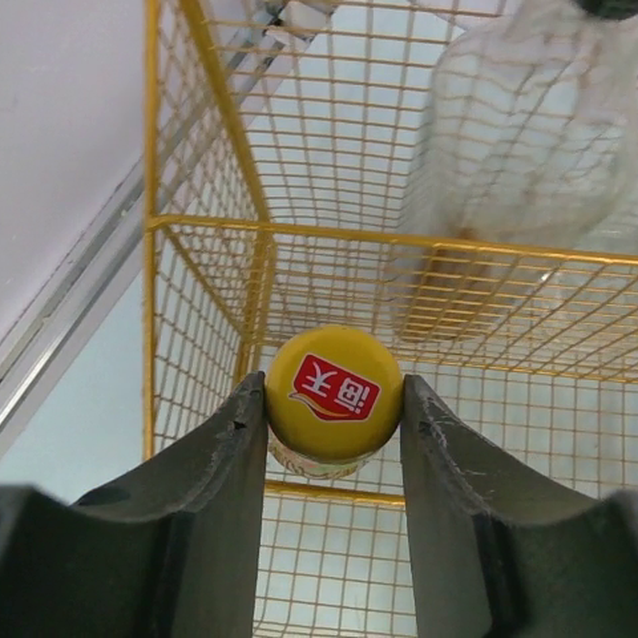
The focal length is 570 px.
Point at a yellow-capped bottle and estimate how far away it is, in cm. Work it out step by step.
Pixel: (335, 379)
Endpoints: (267, 402), (402, 402)
Apparent size = 402 - 267 = 135 px
Actual size ≈ 3.1 cm
Distance from the camera = focal length · actual size / apparent size = 570 · 3.1 / 135 = 13.1 cm
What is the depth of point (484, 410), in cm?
35.3
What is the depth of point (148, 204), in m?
0.173
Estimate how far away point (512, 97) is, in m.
0.134
